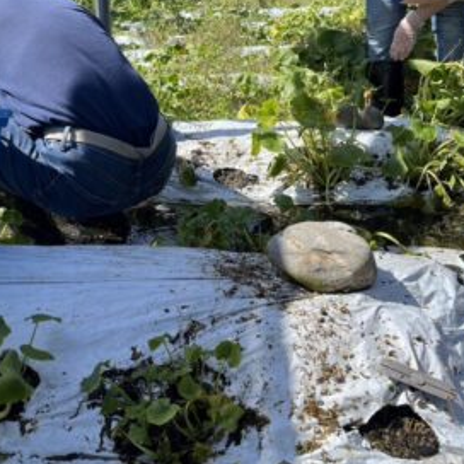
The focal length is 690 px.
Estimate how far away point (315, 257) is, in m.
2.064
